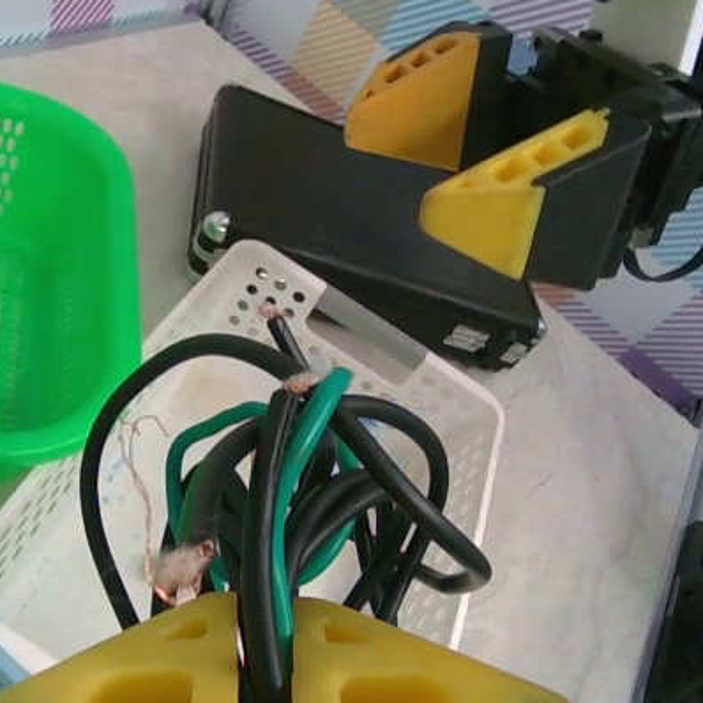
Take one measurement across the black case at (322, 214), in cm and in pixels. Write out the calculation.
Real size: about 29.2 cm
Edges: (200, 173), (526, 284)
Apparent size = sqrt((526 - 200)^2 + (284 - 173)^2) = 344 px
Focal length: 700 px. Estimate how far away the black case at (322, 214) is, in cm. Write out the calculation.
Depth = focal length * real size / apparent size = 700 * 29.2 / 344 = 59.4 cm
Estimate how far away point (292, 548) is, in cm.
9.5
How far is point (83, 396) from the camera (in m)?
0.340
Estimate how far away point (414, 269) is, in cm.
54.5
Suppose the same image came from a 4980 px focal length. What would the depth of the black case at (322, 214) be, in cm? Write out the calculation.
Depth = focal length * real size / apparent size = 4980 * 29.2 / 344 = 422.7 cm
